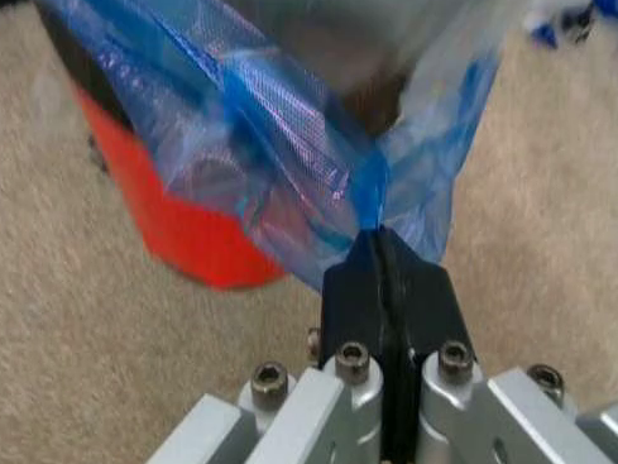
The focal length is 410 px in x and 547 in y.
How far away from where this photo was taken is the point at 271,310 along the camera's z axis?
0.413 metres

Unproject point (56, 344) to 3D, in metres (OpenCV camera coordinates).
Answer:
(-0.223, 0.075, 0.375)

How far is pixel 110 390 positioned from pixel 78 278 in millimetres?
87

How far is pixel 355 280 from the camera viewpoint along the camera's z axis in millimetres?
117

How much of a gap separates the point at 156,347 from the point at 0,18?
31.7 centimetres

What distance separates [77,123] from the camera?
0.449 m

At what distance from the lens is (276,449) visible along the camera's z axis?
68mm

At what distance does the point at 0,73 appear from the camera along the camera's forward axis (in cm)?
44.7

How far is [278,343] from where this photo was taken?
0.402 m

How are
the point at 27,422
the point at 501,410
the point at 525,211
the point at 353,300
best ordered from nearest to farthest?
the point at 501,410 < the point at 353,300 < the point at 27,422 < the point at 525,211

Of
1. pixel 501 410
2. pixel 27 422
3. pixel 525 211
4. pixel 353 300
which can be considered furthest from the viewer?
pixel 525 211

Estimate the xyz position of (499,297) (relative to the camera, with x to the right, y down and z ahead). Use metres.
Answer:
(0.228, 0.059, 0.469)

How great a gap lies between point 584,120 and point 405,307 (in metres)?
0.642

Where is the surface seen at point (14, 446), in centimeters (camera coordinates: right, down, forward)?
(-24.0, 13.2, 34.5)

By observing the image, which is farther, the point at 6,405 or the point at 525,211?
the point at 525,211

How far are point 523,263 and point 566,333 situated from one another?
8.0 centimetres

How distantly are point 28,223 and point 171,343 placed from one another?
0.162 m

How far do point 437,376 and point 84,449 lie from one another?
1.182 ft

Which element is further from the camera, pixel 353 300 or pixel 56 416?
pixel 56 416

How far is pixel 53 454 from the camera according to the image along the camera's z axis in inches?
13.64

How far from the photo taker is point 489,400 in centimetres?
7.4

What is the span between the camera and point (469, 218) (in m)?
0.499

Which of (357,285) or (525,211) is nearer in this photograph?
(357,285)
